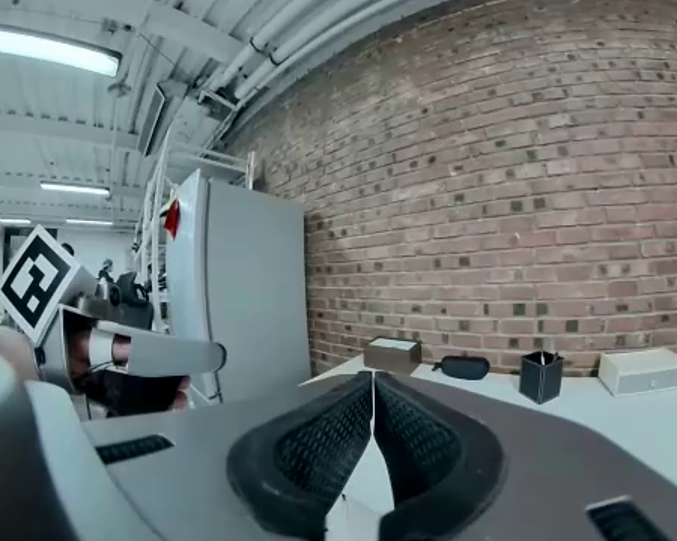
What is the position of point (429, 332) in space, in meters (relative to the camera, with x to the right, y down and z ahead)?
(0.350, 0.248, 0.825)

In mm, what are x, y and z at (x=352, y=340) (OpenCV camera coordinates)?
(64, 337, 1070)

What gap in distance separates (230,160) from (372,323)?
4.831 ft

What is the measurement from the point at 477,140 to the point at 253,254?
1004 mm

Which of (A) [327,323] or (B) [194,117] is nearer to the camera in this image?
(A) [327,323]

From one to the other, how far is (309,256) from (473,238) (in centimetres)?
83.6

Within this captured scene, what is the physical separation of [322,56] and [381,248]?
1.41m

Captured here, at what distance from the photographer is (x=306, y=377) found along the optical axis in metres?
1.13

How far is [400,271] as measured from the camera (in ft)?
2.96

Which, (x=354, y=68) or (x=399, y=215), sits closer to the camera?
(x=399, y=215)

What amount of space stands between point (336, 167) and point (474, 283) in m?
0.87

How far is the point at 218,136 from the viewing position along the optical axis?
1931 millimetres

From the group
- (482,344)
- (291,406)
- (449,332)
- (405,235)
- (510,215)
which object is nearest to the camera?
(291,406)

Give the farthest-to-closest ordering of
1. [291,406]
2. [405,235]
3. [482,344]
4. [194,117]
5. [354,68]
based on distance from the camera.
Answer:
1. [194,117]
2. [354,68]
3. [405,235]
4. [482,344]
5. [291,406]

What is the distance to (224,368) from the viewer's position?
32.29 inches

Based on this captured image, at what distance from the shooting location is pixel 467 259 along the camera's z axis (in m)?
0.73

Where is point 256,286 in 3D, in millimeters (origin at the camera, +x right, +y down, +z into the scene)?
(-348, 68, 955)

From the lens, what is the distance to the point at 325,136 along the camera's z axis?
1.17 meters

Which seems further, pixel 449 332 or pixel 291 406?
pixel 449 332

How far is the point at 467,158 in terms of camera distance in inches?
27.82

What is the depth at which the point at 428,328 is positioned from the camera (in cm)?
82.9

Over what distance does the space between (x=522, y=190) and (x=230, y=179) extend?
6.012 ft

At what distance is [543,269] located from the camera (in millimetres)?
560
